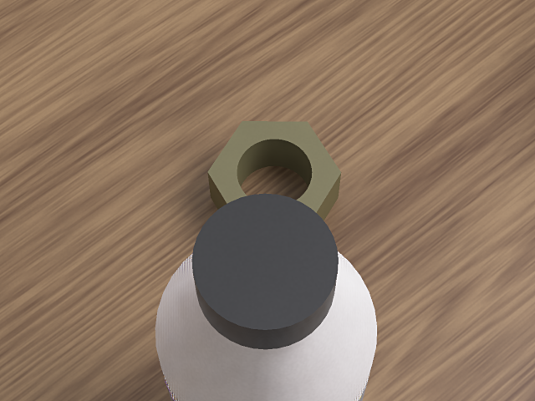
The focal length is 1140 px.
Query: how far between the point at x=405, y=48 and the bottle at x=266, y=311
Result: About 8.5 inches.
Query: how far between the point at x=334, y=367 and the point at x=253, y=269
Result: About 1.5 inches.
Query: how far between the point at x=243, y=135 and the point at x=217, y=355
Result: About 5.8 inches.
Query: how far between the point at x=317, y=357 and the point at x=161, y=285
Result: About 5.6 inches.
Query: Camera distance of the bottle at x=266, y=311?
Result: The camera is 9.0 inches from the bottle at x=266, y=311.
